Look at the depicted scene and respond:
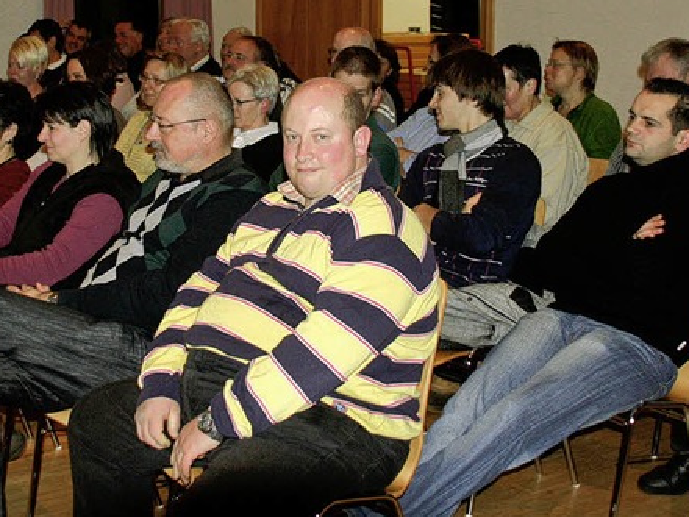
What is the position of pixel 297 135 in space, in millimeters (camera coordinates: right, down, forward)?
(-95, -250, 2509)

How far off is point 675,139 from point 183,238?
1.27 metres

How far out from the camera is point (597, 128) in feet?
18.3

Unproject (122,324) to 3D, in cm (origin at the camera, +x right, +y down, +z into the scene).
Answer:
(-52, 16, 294)

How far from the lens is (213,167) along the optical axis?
3.11 meters

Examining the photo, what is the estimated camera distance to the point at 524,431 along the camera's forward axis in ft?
9.36

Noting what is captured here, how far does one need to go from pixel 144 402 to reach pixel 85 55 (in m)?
3.79

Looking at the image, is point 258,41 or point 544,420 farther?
point 258,41

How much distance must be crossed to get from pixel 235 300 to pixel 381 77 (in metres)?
3.19

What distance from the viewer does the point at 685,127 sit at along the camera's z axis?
10.3ft

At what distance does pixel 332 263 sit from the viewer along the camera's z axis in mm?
2332

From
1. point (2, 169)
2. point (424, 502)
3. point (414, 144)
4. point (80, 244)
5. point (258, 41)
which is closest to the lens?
point (424, 502)

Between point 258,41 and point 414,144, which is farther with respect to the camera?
point 258,41

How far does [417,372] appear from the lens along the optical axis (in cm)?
239

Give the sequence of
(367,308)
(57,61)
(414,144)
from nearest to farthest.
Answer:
1. (367,308)
2. (414,144)
3. (57,61)

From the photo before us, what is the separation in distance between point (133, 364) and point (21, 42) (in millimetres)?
4231

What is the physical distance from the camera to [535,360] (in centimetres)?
304

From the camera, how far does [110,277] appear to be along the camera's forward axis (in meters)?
3.22

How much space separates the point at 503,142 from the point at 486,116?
97 millimetres

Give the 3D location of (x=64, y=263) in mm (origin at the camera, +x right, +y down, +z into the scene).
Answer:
(-749, 13, 3335)

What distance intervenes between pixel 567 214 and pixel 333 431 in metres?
1.33

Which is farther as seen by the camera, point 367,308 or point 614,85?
point 614,85

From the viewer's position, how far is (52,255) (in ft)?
11.0
